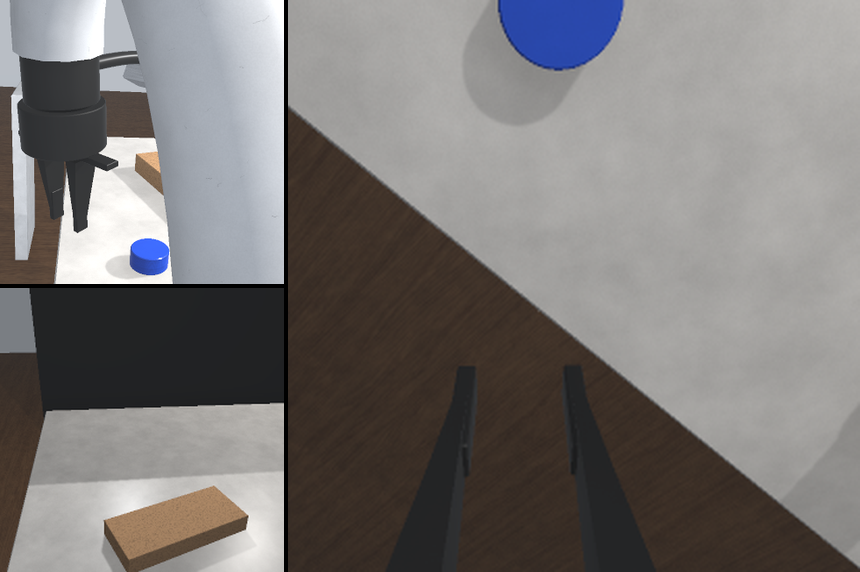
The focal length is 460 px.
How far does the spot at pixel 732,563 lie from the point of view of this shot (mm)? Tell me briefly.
Depth: 1974 millimeters.
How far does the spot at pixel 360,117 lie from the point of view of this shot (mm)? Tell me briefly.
Depth: 202 millimeters.
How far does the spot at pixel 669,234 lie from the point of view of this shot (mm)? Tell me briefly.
Depth: 251 millimeters.
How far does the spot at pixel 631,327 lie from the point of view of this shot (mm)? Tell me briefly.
Depth: 278 millimeters.
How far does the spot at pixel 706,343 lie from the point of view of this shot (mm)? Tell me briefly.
Depth: 290 millimeters.
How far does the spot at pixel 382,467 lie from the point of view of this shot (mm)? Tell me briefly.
Depth: 1532 millimeters.
